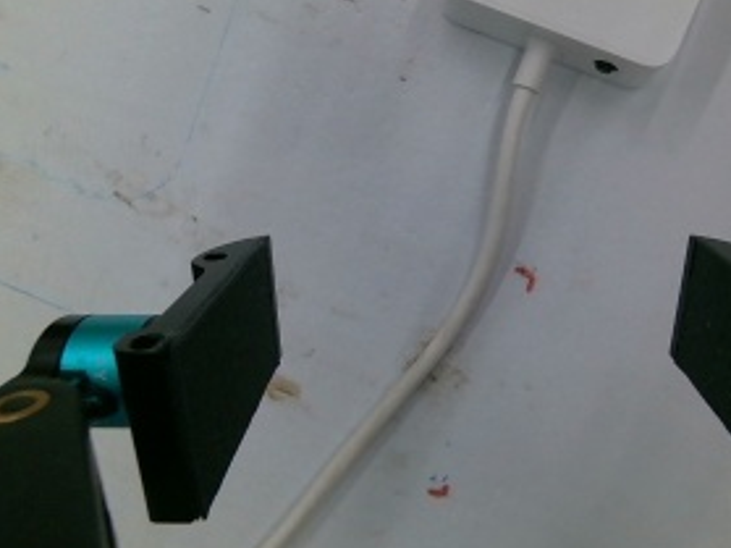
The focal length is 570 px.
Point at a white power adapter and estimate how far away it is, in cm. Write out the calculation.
Position in the image: (606, 1)
Edges: (451, 18), (690, 18)
Span in the image = 690 - 451 = 239 px
Actual span ≈ 8.3 cm
Depth = focal length * actual span / span in the image = 570 * 8.3 / 239 = 19.8 cm
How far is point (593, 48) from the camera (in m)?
0.19
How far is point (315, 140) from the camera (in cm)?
23.1
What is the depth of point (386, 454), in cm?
23.8
